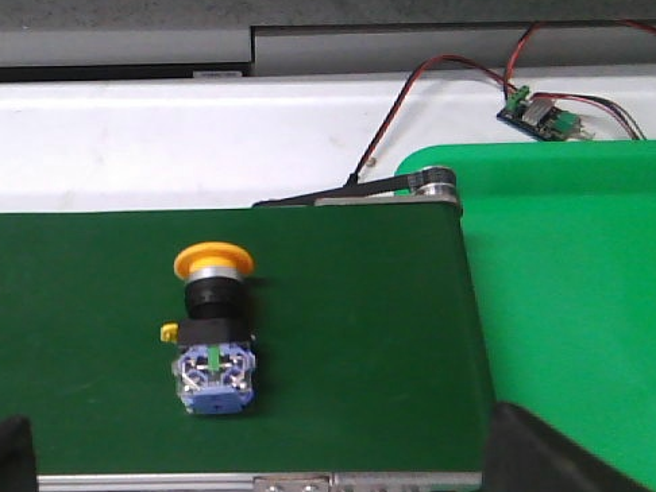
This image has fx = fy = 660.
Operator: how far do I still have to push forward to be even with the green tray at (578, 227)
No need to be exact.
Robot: 31 cm
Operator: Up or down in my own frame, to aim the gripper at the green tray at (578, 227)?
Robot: down
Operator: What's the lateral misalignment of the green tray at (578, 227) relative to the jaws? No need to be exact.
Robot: right by 20 cm
